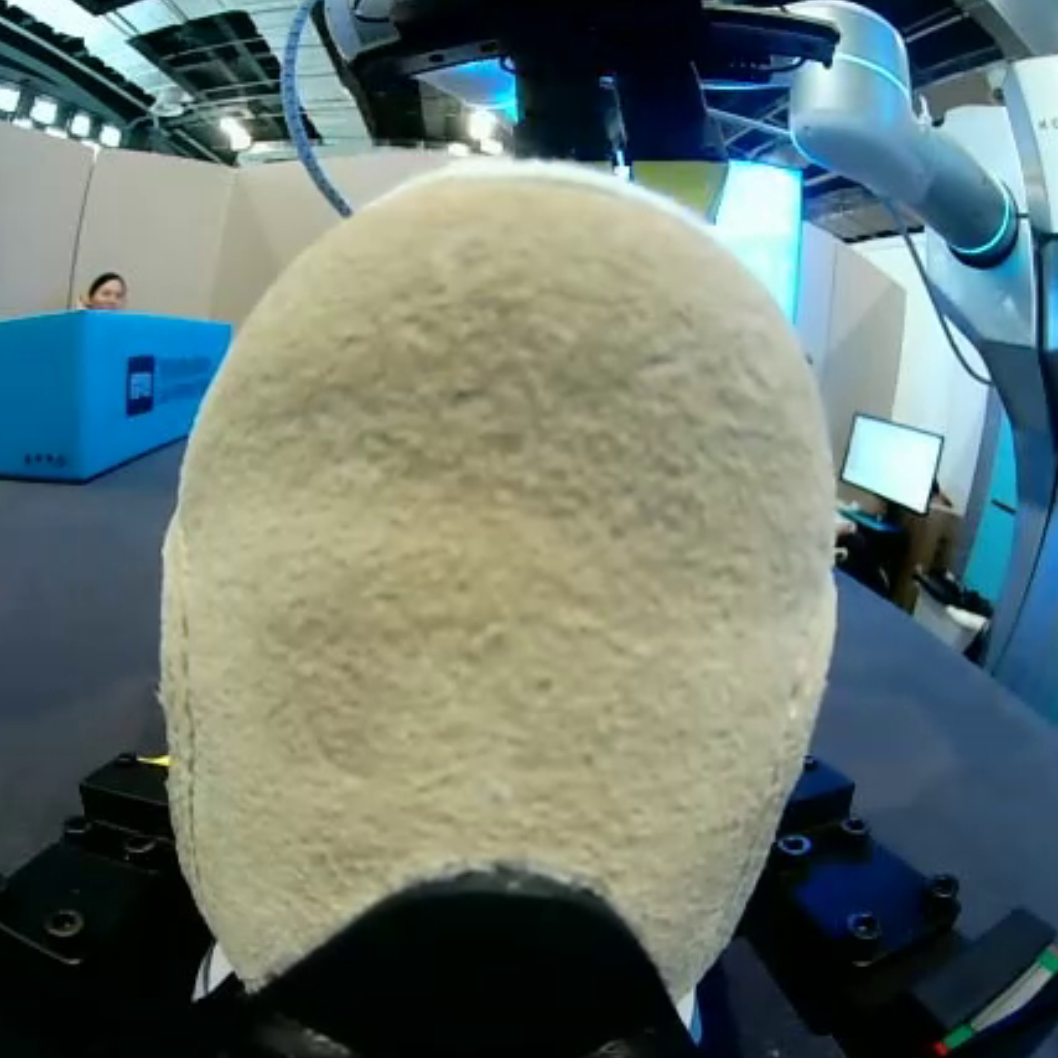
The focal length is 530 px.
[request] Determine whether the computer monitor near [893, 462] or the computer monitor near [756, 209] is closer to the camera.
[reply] The computer monitor near [756, 209] is closer.
